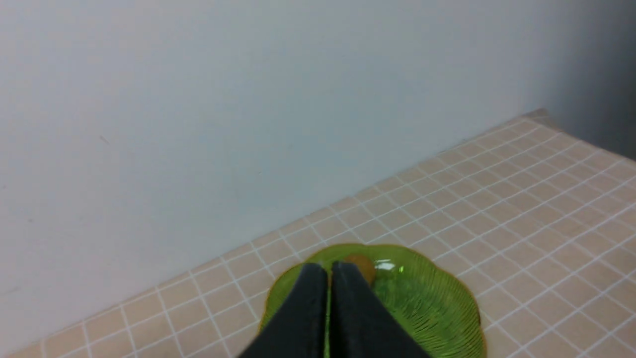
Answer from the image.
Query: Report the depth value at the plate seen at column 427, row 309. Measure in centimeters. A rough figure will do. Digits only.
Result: 54
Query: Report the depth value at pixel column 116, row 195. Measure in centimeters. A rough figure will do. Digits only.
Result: 51
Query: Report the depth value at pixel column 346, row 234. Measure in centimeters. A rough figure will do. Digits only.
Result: 68
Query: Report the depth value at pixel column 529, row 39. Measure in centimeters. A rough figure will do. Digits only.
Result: 82
